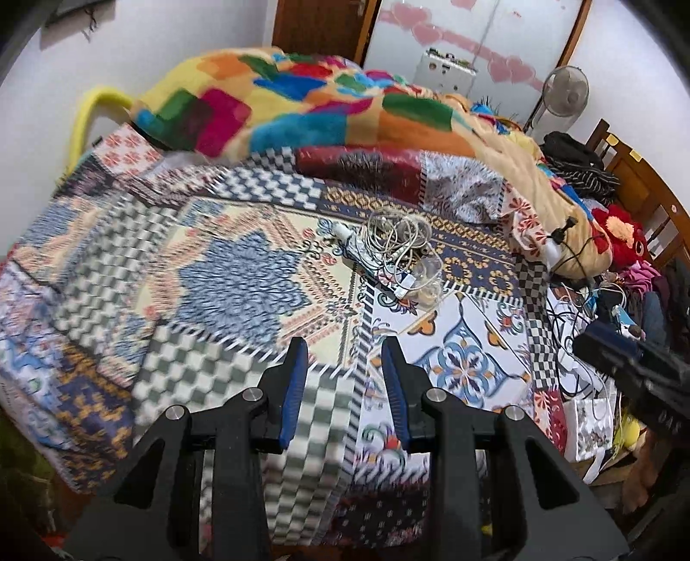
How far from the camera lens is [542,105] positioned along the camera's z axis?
1137 millimetres

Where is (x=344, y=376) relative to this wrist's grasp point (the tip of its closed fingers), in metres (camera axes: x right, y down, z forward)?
(-0.001, 0.046, 0.080)

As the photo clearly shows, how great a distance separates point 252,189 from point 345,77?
60.2 cm

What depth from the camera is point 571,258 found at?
42.4 centimetres

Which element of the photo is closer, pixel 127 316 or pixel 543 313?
pixel 127 316

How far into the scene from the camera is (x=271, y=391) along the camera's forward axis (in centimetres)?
8.2

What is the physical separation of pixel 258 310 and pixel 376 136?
336 mm

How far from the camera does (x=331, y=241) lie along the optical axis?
289 mm

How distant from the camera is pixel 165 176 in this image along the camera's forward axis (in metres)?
0.31

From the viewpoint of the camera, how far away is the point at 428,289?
271 mm

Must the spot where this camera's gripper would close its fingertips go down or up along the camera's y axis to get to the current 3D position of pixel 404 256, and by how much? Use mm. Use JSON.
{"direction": "up", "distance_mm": 57}

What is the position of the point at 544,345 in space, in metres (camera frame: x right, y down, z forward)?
(0.329, 0.110, 0.339)

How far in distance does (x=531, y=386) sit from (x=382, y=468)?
0.19 meters

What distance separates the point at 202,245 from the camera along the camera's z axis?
0.846ft

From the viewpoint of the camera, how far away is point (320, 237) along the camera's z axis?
288 millimetres

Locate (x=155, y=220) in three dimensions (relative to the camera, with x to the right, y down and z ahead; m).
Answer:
(-0.240, -0.073, 0.266)

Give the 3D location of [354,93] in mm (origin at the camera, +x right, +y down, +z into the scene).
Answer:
(21, -433, 514)

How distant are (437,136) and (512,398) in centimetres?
42.3

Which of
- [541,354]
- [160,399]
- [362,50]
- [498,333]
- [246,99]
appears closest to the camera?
[160,399]

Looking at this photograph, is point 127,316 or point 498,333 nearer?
point 127,316

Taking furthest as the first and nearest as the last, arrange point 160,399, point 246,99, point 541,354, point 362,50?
1. point 362,50
2. point 246,99
3. point 541,354
4. point 160,399

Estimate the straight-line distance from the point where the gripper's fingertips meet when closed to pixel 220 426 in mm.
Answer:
78

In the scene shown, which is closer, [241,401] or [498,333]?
[241,401]

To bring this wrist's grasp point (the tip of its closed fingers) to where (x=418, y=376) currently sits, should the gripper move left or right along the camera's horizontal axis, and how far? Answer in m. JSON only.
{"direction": "right", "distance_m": 0.026}

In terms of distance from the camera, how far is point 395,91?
0.68 metres

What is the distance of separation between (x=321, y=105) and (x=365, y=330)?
44.2 cm

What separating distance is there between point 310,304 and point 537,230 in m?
0.36
